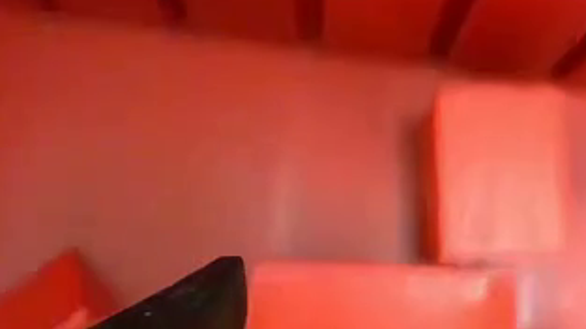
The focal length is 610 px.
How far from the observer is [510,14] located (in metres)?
0.132

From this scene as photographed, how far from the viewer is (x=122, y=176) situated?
0.160 meters

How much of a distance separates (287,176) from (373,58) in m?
0.040

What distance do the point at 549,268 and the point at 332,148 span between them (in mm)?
65

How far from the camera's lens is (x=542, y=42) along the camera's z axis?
14.2 cm

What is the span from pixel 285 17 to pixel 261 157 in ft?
0.118

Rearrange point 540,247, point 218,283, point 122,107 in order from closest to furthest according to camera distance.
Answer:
point 218,283, point 540,247, point 122,107

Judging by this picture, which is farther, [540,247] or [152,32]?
[152,32]

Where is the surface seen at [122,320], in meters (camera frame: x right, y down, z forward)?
(-0.022, 0.021, 0.082)

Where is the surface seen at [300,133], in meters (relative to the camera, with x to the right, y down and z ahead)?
(0.003, -0.008, 0.161)

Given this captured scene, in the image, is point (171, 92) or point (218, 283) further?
point (171, 92)

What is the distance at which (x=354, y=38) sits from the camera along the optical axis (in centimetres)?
15.6

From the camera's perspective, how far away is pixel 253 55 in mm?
166

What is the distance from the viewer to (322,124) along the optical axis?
0.161 metres

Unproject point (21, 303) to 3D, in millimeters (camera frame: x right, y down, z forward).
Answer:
(-62, 32, 147)

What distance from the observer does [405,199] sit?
0.155 metres

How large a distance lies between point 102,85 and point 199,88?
25mm

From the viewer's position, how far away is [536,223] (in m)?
0.135

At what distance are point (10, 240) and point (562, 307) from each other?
139 millimetres

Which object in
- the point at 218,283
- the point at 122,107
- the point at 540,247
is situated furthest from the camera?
the point at 122,107

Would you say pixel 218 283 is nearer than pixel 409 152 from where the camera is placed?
Yes

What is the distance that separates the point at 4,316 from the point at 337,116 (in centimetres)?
9.2

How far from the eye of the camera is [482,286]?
0.126 metres
